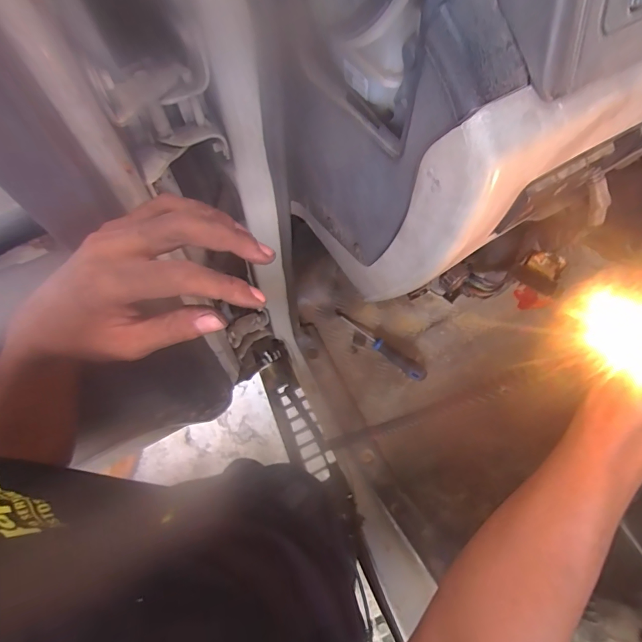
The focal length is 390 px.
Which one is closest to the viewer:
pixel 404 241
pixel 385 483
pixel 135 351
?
pixel 135 351

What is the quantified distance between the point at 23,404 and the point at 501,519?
38.4 cm

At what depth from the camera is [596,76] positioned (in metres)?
0.182

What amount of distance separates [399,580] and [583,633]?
213mm

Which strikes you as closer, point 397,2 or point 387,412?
point 397,2

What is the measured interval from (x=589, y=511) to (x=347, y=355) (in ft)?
1.690

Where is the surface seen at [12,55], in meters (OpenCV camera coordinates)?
(-0.151, -0.130, 0.192)

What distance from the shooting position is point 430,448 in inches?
26.78

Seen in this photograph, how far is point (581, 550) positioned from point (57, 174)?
41.9 centimetres

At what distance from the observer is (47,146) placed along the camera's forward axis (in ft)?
0.735

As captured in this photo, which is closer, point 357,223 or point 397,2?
point 397,2

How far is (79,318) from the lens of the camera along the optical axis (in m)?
0.228

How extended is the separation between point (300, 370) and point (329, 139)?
0.595 m

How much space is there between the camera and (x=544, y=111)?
179 mm

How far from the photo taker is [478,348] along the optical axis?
76.8 cm

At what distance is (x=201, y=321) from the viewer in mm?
238

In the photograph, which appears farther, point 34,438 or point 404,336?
point 404,336

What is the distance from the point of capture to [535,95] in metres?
0.176

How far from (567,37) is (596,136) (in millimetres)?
71

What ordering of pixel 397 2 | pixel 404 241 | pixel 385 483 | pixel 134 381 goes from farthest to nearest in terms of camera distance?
1. pixel 385 483
2. pixel 134 381
3. pixel 404 241
4. pixel 397 2

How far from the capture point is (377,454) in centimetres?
67.9

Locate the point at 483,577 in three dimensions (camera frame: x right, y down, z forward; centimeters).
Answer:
(11.9, 18.9, 28.7)

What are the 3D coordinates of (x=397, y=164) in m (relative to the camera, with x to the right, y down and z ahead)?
(0.046, -0.094, 0.233)
